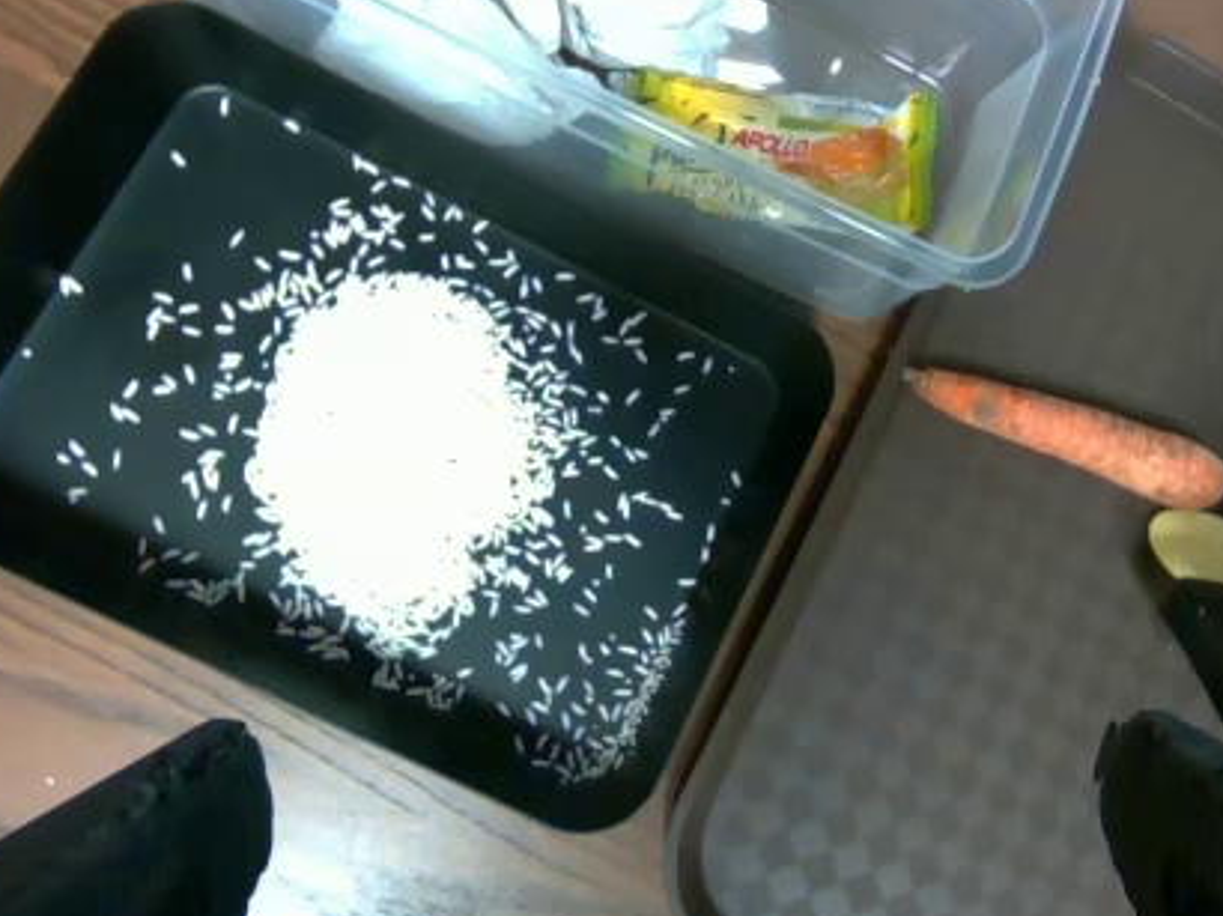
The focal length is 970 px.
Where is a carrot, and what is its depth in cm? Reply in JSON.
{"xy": [1143, 458], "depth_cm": 38.1}
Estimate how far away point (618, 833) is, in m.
0.343
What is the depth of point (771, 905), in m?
0.346
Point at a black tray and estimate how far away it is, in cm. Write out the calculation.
Pixel: (204, 141)
Edges: (219, 666), (468, 143)
Apparent span = √((468 - 219)² + (666 - 143)²) = 579 px
Real span ≈ 20.1 cm
Distance = focal length · real span / apparent span = 970 · 20.1 / 579 = 33.7 cm
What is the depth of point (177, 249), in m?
0.345
